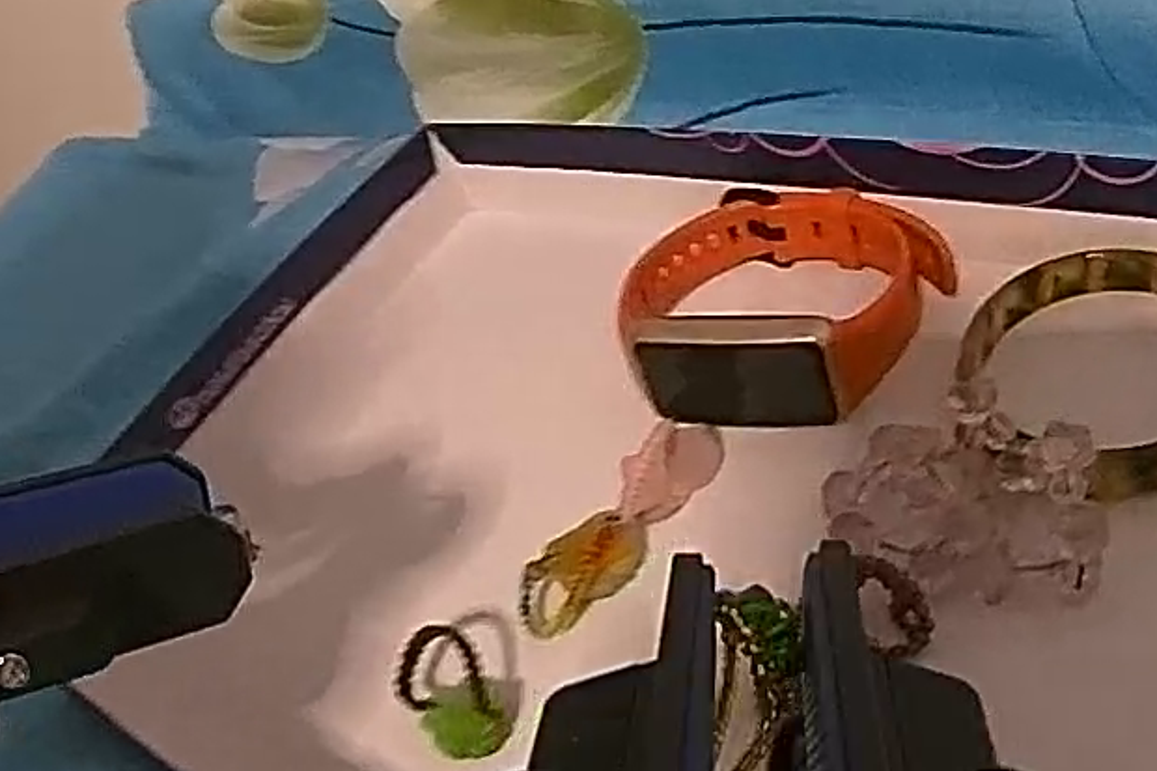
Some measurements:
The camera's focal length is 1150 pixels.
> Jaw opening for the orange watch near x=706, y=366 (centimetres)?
Best guess: 6.7 cm.
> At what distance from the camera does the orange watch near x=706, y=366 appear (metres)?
That's 0.228 m.
